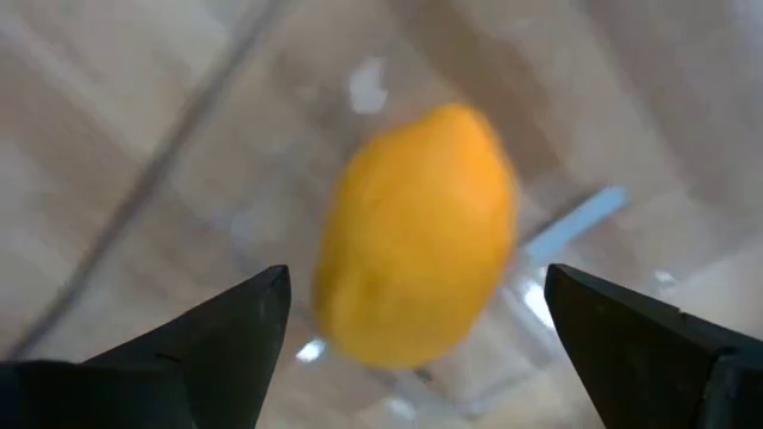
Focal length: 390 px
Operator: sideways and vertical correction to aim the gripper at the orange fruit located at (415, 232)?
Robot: 0.00 m left, then 0.02 m up
